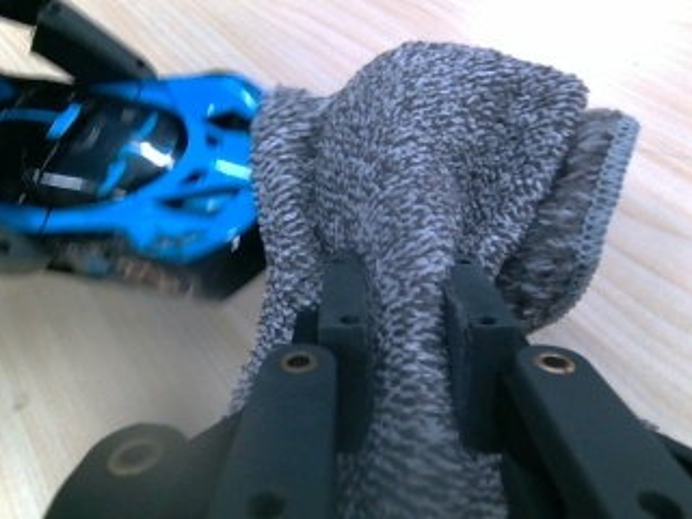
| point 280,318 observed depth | 102 millimeters. |
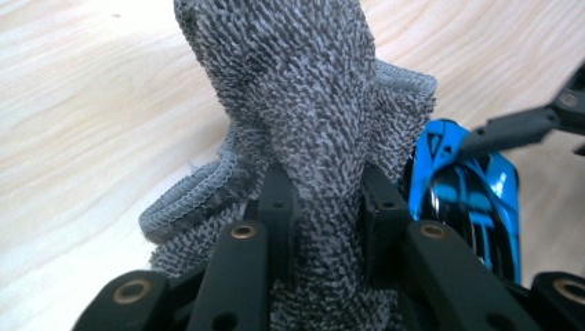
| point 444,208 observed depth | 142 millimeters. |
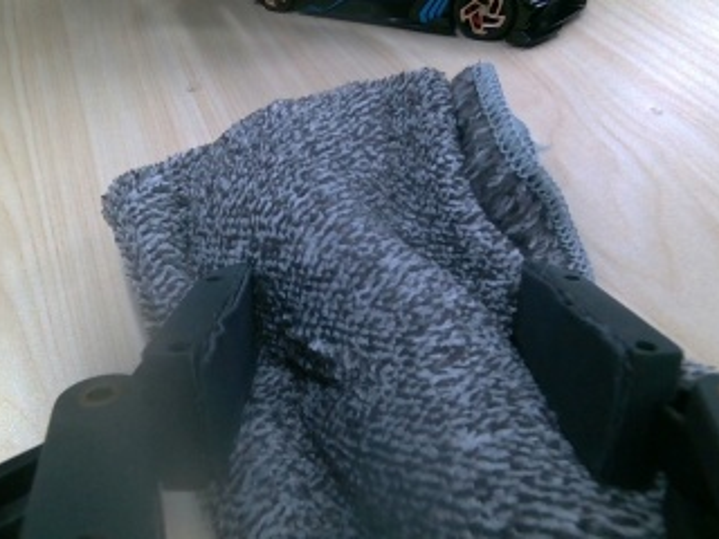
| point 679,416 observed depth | 64 millimeters. |
